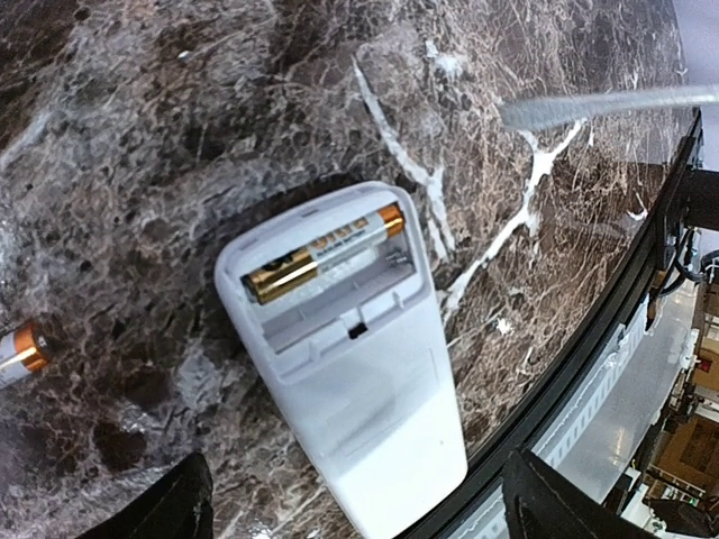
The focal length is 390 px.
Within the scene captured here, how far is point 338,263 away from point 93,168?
63 millimetres

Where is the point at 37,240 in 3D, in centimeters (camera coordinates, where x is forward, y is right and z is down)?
(6.7, -7.1, -0.7)

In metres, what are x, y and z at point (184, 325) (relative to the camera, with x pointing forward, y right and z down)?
(0.091, -0.042, 0.014)

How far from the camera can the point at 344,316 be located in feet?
0.316

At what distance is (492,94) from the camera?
12.8 cm

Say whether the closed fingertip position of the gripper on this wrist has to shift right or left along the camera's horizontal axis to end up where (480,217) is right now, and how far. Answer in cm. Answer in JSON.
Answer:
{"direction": "right", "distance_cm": 4.6}

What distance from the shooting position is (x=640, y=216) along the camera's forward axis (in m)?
0.240

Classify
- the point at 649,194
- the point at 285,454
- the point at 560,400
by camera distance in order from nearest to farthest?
the point at 285,454, the point at 560,400, the point at 649,194

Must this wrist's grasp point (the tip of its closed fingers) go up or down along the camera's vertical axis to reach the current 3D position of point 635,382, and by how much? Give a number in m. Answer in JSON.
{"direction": "down", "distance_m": 0.069}

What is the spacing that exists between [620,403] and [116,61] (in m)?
0.456

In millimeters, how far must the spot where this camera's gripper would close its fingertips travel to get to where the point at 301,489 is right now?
43

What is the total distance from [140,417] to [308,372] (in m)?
0.048

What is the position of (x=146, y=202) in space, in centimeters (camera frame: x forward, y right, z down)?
(7.9, -4.7, -1.6)

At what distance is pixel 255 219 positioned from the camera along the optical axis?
94 millimetres

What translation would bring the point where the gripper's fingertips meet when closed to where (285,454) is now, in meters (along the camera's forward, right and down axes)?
(0.023, -0.023, 0.006)

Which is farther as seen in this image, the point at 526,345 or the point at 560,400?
the point at 560,400

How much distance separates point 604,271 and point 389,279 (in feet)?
0.624

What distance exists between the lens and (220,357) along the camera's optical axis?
9.7 cm

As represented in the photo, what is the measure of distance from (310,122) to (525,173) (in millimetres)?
98

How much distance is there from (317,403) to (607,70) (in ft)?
0.788

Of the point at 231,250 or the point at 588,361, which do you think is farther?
the point at 588,361

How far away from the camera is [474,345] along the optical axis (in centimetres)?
15.2

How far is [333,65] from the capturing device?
3.73 inches

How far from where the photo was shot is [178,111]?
7.8 centimetres

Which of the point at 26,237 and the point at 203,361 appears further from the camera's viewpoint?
the point at 203,361

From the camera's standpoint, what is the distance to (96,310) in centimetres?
7.8

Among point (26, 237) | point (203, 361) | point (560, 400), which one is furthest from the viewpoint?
point (560, 400)
